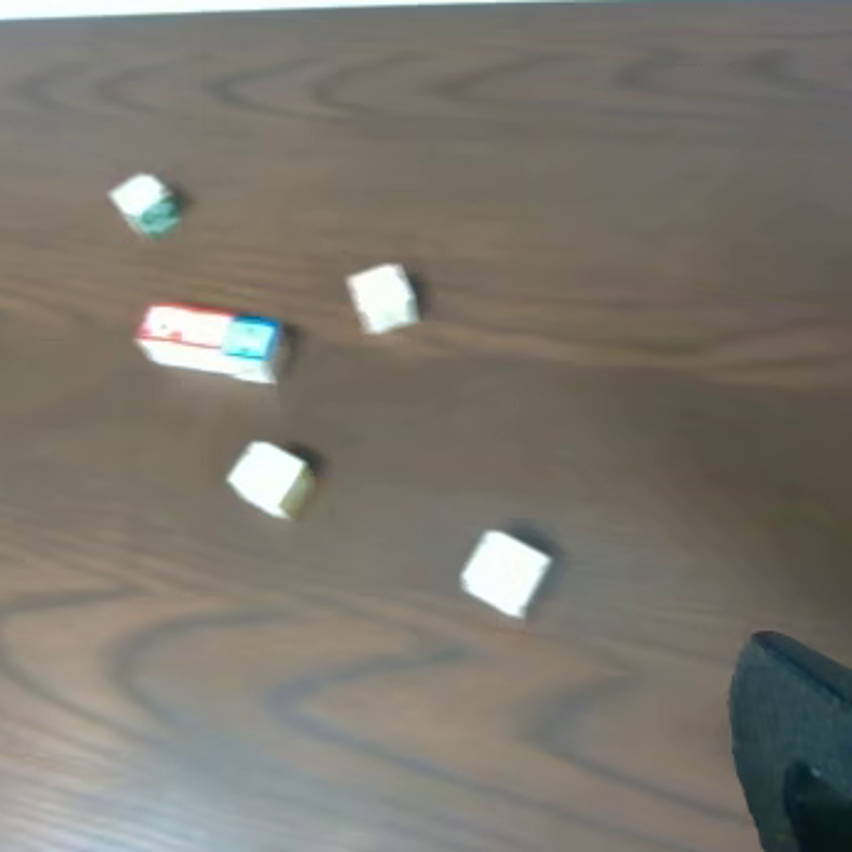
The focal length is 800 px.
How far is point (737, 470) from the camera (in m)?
0.442
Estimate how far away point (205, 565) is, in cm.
47.7
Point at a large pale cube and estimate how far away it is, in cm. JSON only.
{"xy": [379, 286], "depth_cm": 51.4}
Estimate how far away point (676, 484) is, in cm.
44.5
